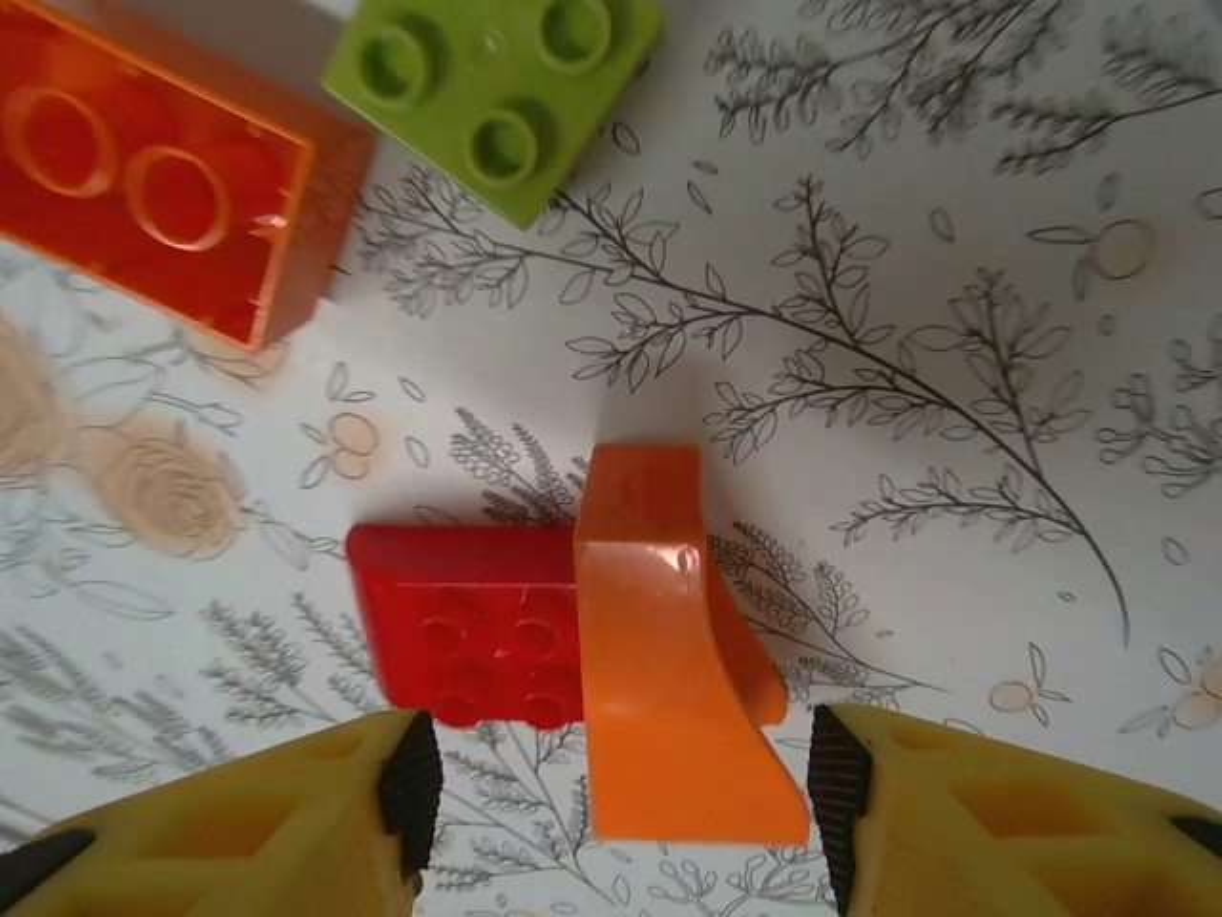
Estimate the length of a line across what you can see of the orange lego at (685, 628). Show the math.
Actual size ~ 6.9 cm
Edge pixels: (672, 448), (702, 840)
Apparent size = sqrt((702 - 672)**2 + (840 - 448)**2) = 393 px
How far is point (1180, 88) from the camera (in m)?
0.104
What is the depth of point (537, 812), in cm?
17.6
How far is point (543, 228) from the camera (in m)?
0.118
